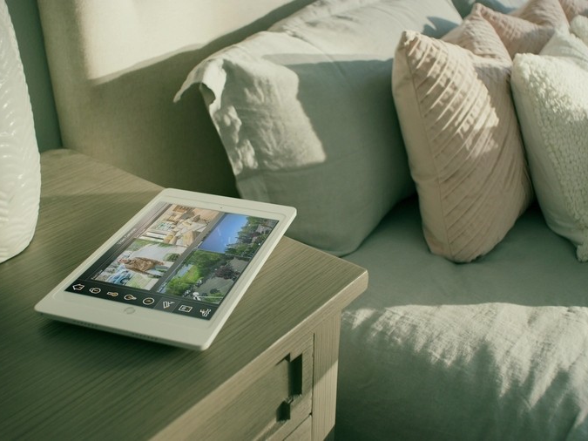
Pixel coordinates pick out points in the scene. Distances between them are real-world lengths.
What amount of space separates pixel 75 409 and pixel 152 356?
0.24 feet

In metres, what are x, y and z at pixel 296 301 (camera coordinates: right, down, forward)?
(0.00, 0.08, 0.60)

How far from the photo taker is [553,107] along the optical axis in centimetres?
104

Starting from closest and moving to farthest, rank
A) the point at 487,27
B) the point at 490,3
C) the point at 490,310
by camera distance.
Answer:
the point at 490,310, the point at 487,27, the point at 490,3

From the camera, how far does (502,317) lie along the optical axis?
921 mm

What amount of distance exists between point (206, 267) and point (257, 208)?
0.12m

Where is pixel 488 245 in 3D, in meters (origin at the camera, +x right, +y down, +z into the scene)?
(0.32, 0.04, 1.06)

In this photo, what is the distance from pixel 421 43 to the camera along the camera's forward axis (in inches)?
37.3

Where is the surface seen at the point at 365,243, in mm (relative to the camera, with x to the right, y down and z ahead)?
(123, 40, 1100)

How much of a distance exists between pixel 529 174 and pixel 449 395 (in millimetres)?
484

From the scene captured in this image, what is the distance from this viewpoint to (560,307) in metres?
0.95

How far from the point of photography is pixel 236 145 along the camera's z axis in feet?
3.03

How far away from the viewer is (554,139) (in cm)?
104

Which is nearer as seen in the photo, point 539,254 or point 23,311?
point 23,311

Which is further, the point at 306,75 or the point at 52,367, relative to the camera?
the point at 306,75

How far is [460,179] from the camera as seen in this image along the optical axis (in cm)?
100

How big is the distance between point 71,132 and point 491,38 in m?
0.77

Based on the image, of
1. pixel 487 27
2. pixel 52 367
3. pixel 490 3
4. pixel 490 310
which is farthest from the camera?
pixel 490 3

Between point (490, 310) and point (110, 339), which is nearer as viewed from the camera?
point (110, 339)

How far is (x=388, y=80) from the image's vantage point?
1.07 meters

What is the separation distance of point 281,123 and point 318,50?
0.17 metres

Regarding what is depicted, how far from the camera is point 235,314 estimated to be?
0.58 m

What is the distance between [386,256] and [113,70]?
507mm
